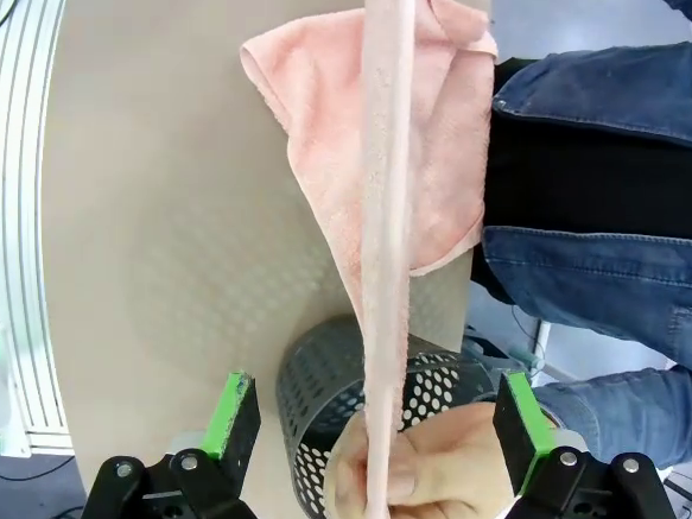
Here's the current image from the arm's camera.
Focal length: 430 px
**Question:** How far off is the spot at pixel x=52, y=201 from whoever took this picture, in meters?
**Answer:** Approx. 0.42 meters.

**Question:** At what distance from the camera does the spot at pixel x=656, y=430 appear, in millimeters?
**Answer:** Approx. 286 millimeters.

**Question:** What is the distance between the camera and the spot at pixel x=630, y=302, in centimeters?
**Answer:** Approx. 40 centimeters.

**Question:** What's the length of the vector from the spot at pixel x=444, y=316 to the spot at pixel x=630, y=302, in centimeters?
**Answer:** Approx. 29 centimeters.

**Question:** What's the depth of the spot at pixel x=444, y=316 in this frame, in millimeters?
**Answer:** Approx. 641 millimeters.

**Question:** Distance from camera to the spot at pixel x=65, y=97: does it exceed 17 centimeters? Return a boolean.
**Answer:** True

